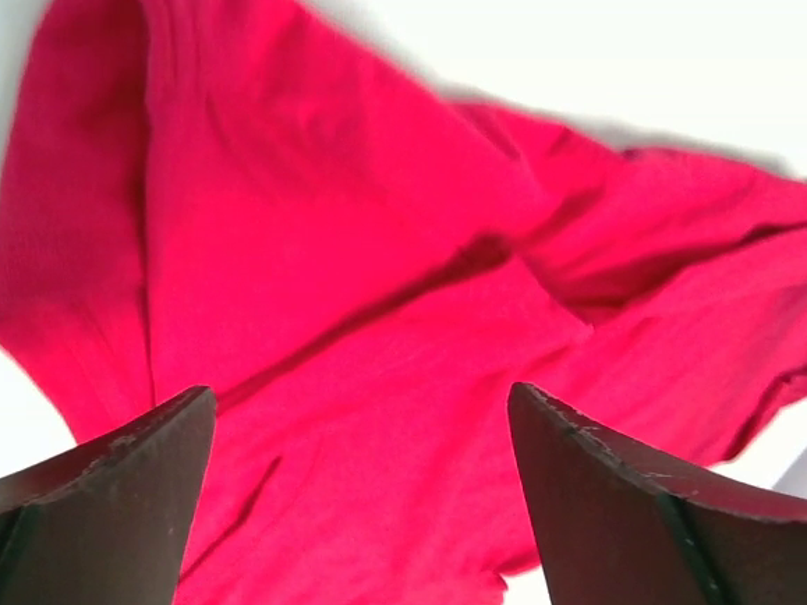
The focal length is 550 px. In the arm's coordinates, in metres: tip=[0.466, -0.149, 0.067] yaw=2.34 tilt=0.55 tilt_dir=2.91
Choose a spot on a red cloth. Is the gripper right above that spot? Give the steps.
Red cloth: pixel (361, 271)
Going straight down, the gripper lands at: (293, 309)
Offset right in the picture ~ 0.025 m
Offset up in the picture ~ 0.009 m
Picture right, in the arm's axes = (cos(yaw), sin(yaw)) = (cos(2.34), sin(2.34)) = (-0.696, 0.718)
Picture up, in the arm's axes = (-sin(yaw), cos(yaw)) = (-0.718, -0.696)
Move = offset right * picture right + offset up * picture up = 0.025 * (-0.696, 0.718) + 0.009 * (-0.718, -0.696) = (-0.024, 0.012) m
Goal = tip + move = (0.466, -0.149) + (-0.024, 0.012) = (0.442, -0.137) m
Length of the move = sqrt((-0.024)**2 + 0.012**2) = 0.027 m
Lined up (within 0.02 m)? 0.027 >= 0.02, so no
